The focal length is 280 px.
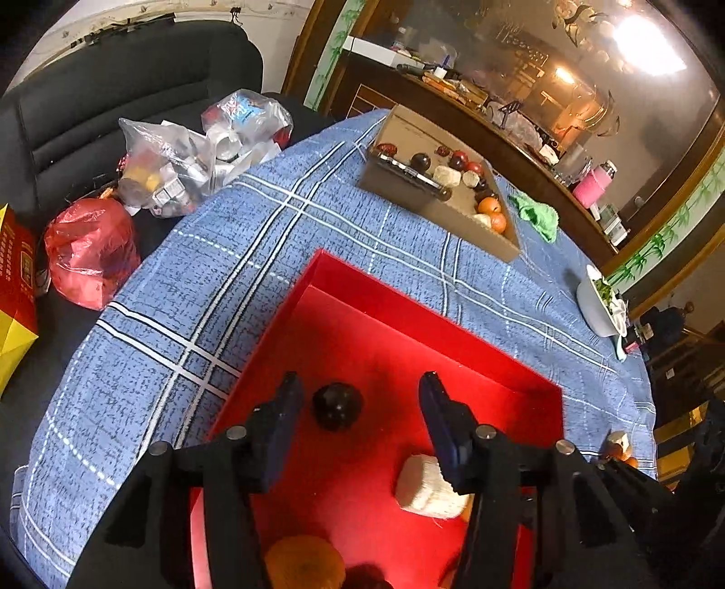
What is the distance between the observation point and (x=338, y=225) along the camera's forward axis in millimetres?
230

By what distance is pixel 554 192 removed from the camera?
652 mm

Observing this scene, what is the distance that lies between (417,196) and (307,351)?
0.189 metres

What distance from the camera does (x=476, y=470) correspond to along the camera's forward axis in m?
0.066

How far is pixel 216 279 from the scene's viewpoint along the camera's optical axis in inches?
6.07

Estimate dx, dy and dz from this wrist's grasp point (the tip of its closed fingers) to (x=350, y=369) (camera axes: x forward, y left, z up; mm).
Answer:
(38, 7, -4)

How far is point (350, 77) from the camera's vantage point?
783mm

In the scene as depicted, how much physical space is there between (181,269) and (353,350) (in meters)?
0.122

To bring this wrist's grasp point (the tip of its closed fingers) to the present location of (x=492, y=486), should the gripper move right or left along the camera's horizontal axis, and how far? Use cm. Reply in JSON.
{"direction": "right", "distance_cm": 3.3}

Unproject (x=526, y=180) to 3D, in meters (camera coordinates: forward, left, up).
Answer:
(0.678, -0.501, 0.382)

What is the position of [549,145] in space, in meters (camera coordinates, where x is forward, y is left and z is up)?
(0.742, -0.708, 0.604)

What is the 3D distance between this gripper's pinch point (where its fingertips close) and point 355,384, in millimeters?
36

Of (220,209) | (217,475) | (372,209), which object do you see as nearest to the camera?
(217,475)

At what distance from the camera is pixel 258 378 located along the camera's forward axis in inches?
5.58

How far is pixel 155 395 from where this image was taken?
0.341 feet

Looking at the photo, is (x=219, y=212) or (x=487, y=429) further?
(x=219, y=212)

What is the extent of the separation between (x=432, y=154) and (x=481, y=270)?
0.269 metres

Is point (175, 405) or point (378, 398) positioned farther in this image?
point (378, 398)

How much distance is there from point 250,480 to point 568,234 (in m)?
0.996

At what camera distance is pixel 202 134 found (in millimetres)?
611

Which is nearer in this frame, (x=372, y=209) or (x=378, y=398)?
(x=378, y=398)

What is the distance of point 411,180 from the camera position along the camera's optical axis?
224mm

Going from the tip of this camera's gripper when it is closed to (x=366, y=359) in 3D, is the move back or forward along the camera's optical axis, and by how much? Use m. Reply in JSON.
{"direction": "forward", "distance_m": 0.045}

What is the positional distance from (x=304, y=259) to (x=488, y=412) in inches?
7.26

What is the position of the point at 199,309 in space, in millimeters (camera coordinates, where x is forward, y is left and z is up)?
(139, 92, -2)

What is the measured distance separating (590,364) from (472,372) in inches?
10.48

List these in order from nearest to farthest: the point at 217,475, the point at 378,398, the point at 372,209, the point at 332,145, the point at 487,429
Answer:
the point at 217,475
the point at 487,429
the point at 378,398
the point at 372,209
the point at 332,145
